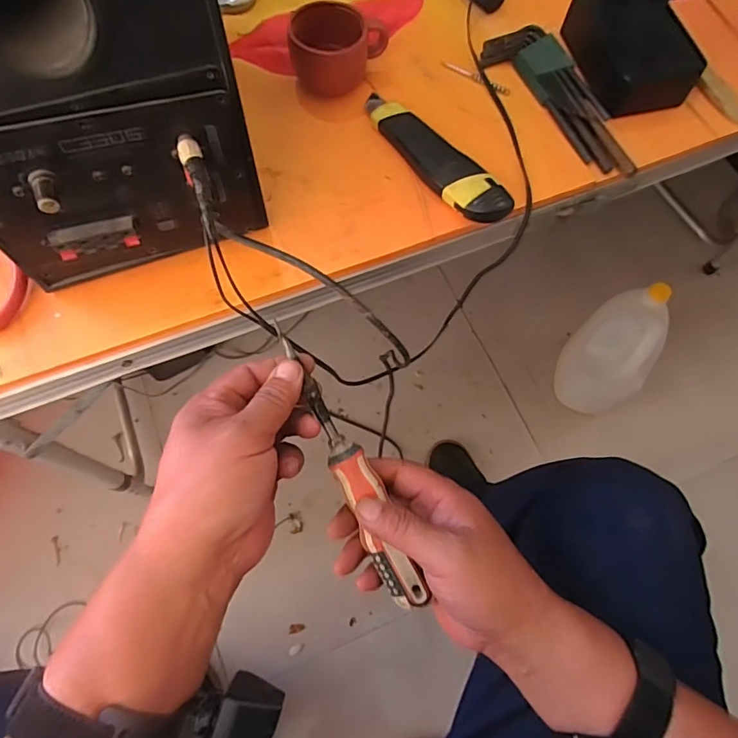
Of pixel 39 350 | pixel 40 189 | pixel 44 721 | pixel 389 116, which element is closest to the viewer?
pixel 44 721

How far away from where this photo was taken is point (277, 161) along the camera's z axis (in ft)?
1.35

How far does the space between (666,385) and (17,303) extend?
3.137 ft

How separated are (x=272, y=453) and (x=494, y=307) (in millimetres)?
781

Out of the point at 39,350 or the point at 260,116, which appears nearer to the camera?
the point at 39,350

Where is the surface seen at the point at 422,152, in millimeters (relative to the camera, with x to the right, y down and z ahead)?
(43, -174, 397)

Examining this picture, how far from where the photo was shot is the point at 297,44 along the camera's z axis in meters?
0.41

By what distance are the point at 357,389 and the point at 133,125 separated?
0.69 metres

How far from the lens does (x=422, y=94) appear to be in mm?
443

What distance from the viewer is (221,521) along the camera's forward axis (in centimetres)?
24.9

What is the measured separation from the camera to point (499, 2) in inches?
18.52

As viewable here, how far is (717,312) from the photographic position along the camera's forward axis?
1015mm

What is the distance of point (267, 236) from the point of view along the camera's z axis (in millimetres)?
380

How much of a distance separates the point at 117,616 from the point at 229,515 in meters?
0.06

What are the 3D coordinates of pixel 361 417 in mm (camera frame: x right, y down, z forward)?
(-13, 87, 886)

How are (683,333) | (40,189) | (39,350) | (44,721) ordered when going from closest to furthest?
(44,721)
(40,189)
(39,350)
(683,333)

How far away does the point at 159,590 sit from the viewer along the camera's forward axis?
234 mm

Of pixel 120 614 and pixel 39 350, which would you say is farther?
pixel 39 350

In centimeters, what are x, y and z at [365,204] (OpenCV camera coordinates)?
(-0.3, -13.3, 40.0)

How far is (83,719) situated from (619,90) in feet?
1.82

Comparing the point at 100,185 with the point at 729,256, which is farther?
the point at 729,256

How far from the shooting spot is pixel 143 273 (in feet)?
1.19

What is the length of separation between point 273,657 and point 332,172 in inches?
27.29
